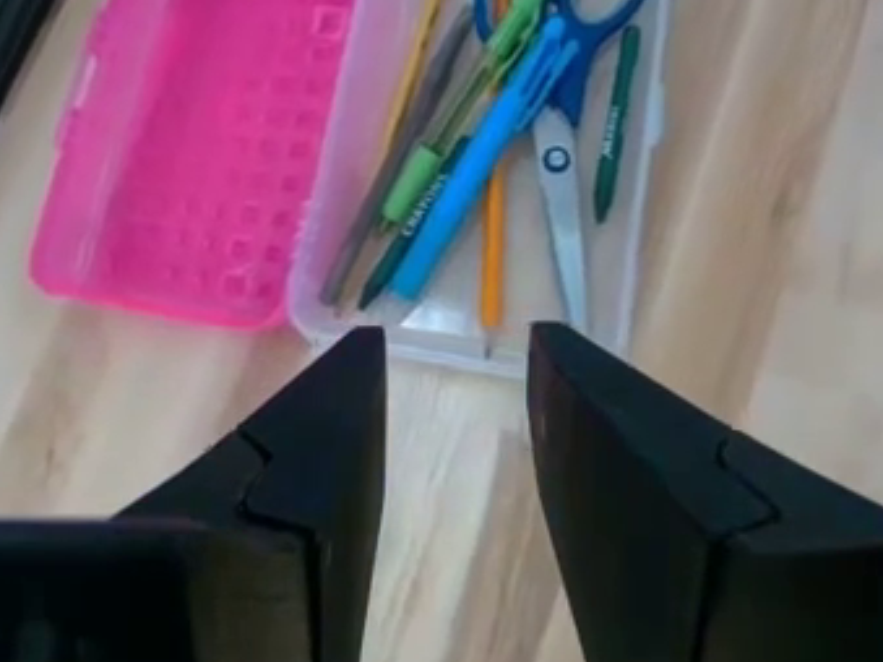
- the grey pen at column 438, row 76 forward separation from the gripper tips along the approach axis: 11.0 inches.
